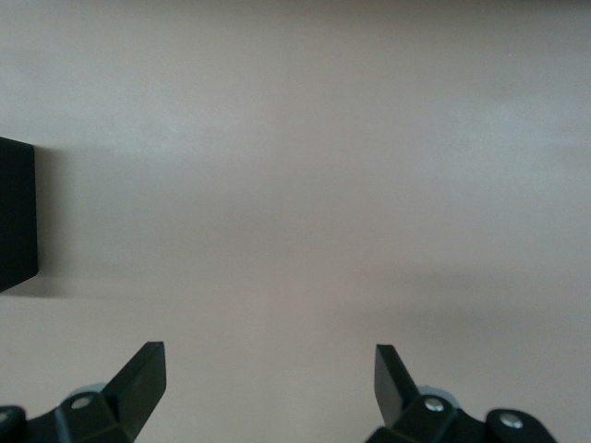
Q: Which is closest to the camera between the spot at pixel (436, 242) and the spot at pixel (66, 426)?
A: The spot at pixel (66, 426)
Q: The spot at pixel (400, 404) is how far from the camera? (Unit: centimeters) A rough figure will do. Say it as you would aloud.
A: Twelve centimetres
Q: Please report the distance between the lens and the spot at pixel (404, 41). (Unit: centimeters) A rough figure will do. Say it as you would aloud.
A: Fifty-five centimetres
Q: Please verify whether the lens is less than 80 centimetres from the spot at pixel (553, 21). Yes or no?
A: Yes
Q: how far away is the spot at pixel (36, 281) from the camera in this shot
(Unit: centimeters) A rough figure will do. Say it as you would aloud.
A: Sixty centimetres
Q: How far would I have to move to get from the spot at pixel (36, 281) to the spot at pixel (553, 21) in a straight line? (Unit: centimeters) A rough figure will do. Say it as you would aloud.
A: Ninety-three centimetres
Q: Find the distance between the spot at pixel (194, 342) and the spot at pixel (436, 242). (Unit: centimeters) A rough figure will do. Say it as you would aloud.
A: Forty-four centimetres
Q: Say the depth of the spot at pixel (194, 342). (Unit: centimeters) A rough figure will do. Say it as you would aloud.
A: Sixty-one centimetres
